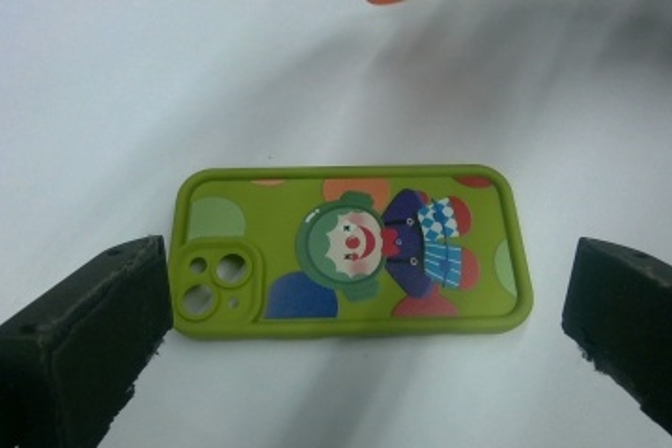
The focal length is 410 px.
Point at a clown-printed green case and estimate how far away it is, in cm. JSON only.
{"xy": [376, 249], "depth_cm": 17.3}
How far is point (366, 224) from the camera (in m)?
0.18
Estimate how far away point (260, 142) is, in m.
0.21
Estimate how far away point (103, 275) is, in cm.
7.0
